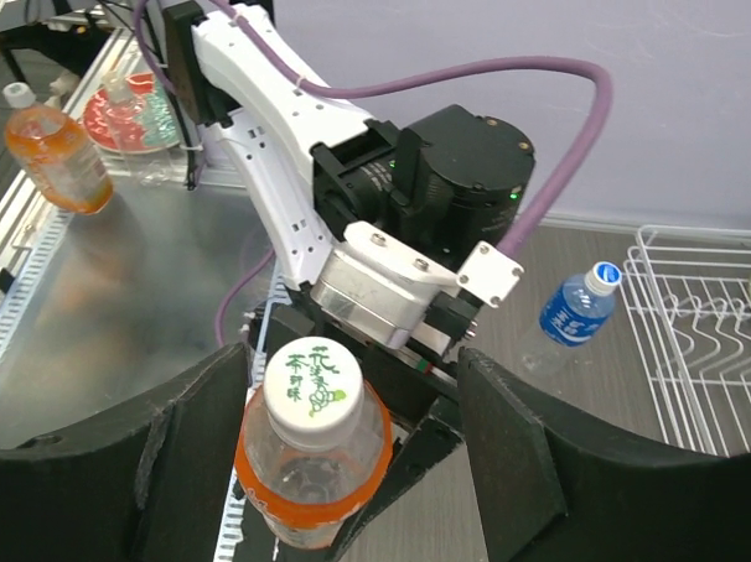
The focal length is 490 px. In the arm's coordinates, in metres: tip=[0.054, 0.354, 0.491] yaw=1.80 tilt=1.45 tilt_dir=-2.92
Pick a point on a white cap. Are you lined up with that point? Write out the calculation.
White cap: pixel (312, 376)
Going straight down, the gripper lands at: (350, 355)
Gap right in the image ≈ -0.011 m
Gap up in the image ≈ -0.011 m
Image right, in the arm's axes = (cos(yaw), sin(yaw)) = (cos(1.80), sin(1.80)) = (-0.227, 0.974)
Image up, in the arm's axes = (-sin(yaw), cos(yaw)) = (-0.974, -0.227)
Move = gap right × image right + gap up × image up = -0.011 × (-0.227, 0.974) + (-0.011) × (-0.974, -0.227) = (0.013, -0.008) m
Goal = tip + move = (0.054, 0.354) + (0.013, -0.008) = (0.067, 0.346) m
Distance to move = √(0.013² + (-0.008)²) = 0.015 m
Lined up (within 0.02 m)? 0.015 < 0.02, so yes
